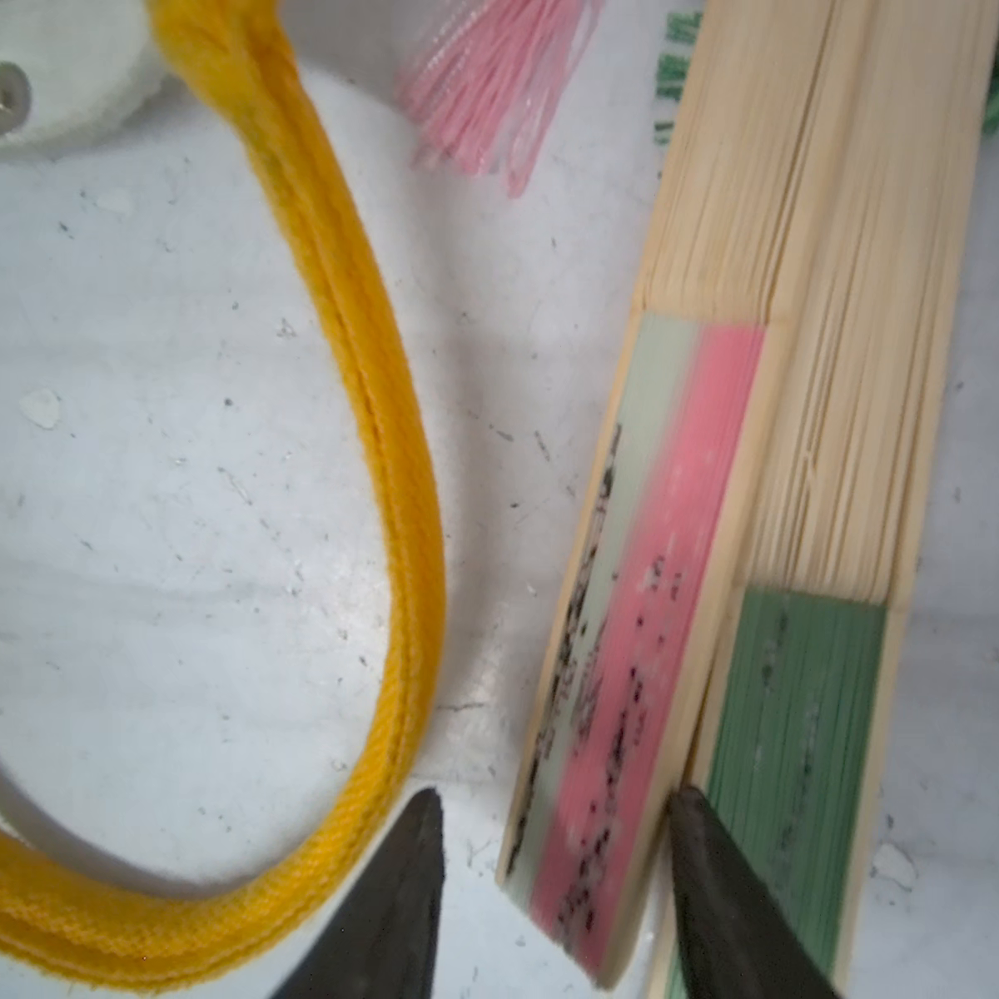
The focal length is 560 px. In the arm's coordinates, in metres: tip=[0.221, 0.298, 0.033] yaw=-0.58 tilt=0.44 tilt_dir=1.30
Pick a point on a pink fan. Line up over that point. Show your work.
Pink fan: pixel (643, 606)
Going straight down, the gripper lands at: (564, 819)
Gap right in the image ≈ 0.013 m
Gap up in the image ≈ 0.035 m
Image right, in the arm's axes = (cos(yaw), sin(yaw)) = (cos(-0.58), sin(-0.58)) = (0.836, -0.548)
Image up, in the arm's axes = (-sin(yaw), cos(yaw)) = (0.548, 0.836)
Move = gap right × image right + gap up × image up = 0.013 × (0.836, -0.548) + 0.035 × (0.548, 0.836) = (0.030, 0.022) m
Target = tip + move = (0.221, 0.298) + (0.030, 0.022) = (0.251, 0.320) m
Length of the move = √(0.030² + 0.022²) = 0.037 m
Lined up already (within 0.02 m)? 0.037 ≥ 0.02, so no
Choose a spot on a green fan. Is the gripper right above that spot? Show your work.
Green fan: pixel (800, 692)
Going straight down, the gripper lands at: (564, 819)
Gap right in the image ≈ 0.038 m
Gap up in the image ≈ 0.022 m
Image right, in the arm's axes = (cos(yaw), sin(yaw)) = (cos(-0.58), sin(-0.58)) = (0.836, -0.548)
Image up, in the arm's axes = (-sin(yaw), cos(yaw)) = (0.548, 0.836)
Move = gap right × image right + gap up × image up = 0.038 × (0.836, -0.548) + 0.022 × (0.548, 0.836) = (0.044, -0.002) m
Target = tip + move = (0.221, 0.298) + (0.044, -0.002) = (0.265, 0.296) m
Length of the move = √(0.044² + (-0.002)²) = 0.044 m
Lined up (within 0.02 m)? 0.044 ≥ 0.02, so no
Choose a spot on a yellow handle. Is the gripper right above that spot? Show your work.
Yellow handle: pixel (385, 434)
Going straight down, the gripper lands at: (564, 819)
Gap right in the image ≈ -0.031 m
Gap up in the image ≈ 0.061 m
Image right, in the arm's axes = (cos(yaw), sin(yaw)) = (cos(-0.58), sin(-0.58)) = (0.836, -0.548)
Image up, in the arm's axes = (-sin(yaw), cos(yaw)) = (0.548, 0.836)
Move = gap right × image right + gap up × image up = -0.031 × (0.836, -0.548) + 0.061 × (0.548, 0.836) = (0.008, 0.068) m
Target = tip + move = (0.221, 0.298) + (0.008, 0.068) = (0.229, 0.366) m
Length of the move = √(0.008² + 0.068²) = 0.068 m
Lined up (within 0.02 m)? 0.068 ≥ 0.02, so no
